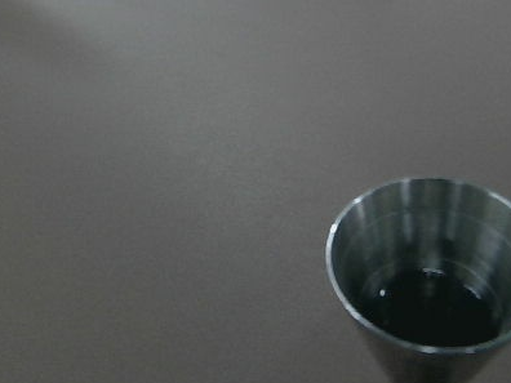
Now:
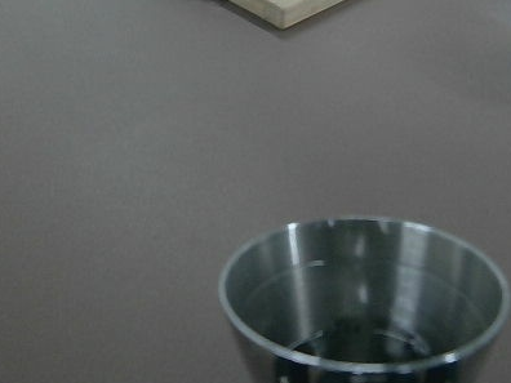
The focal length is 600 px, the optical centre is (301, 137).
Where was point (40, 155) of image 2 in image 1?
[202, 89]
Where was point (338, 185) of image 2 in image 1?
[453, 91]
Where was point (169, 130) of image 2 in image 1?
[302, 63]
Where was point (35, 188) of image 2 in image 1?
[204, 112]
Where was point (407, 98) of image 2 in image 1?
[504, 21]
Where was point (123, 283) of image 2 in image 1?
[288, 171]
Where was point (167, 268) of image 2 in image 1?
[320, 159]
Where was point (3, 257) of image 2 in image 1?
[192, 160]
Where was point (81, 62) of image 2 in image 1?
[219, 20]
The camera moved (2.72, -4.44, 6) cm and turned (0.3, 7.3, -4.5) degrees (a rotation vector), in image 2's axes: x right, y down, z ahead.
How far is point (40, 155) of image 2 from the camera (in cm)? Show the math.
Same point in image 1: (202, 89)
Lens distortion: small
With the camera's turn undone = (202, 89) rotated by (-0.3, -7.3, 4.5) degrees = (126, 80)
Shift in x = 126 − 40 = 86 px
Pixels from centre = 126 − 301 = -175 px
Depth = (focal length × move right − pixels from centre × move ahead) / shift = (600 × 2.72 − (-175) × 6) / 86 = (1632 − (-1050)) / 86 = 2682 / 86 = 31.2 cm
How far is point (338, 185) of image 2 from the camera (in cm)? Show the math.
Same point in image 1: (453, 91)
Lens distortion: small
With the camera's turn undone = (453, 91) rotated by (-0.3, -7.3, 4.5) degrees = (377, 104)
Shift in y = 104 − 185 = -81 px
Pixels from centre = 104 − 137 = -33 px
Depth = (focal length × move down − pixels from centre × move ahead) / shift = (600 × (-4.44) − (-33) × 6) / (-81) = (-2664 − (-198)) / (-81) = -2466 / (-81) = 30.4 cm
